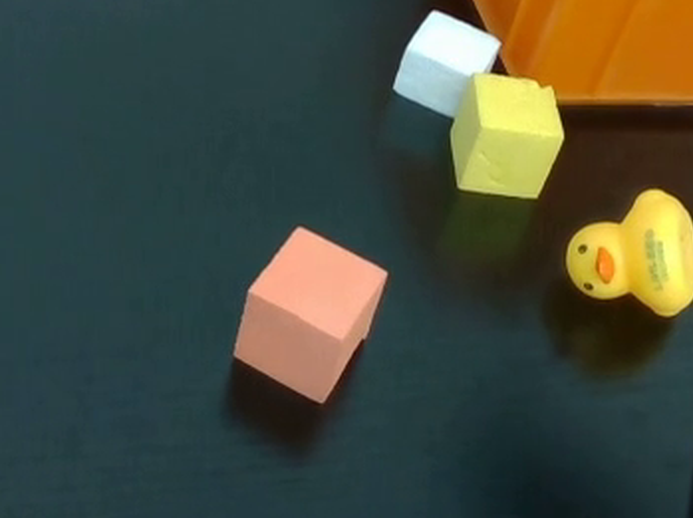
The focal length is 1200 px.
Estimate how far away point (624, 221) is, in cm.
48.2
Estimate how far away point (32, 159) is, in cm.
48.4
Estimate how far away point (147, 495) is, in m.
0.384
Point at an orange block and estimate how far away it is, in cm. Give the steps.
Pixel: (312, 302)
Edges: (273, 377), (341, 249)
Size in pixels = √((341 − 273)² + (377 − 249)²) = 145 px
Actual size ≈ 5.1 cm
Depth = focal length × actual size / size in pixels = 1200 × 5.1 / 145 = 42.2 cm
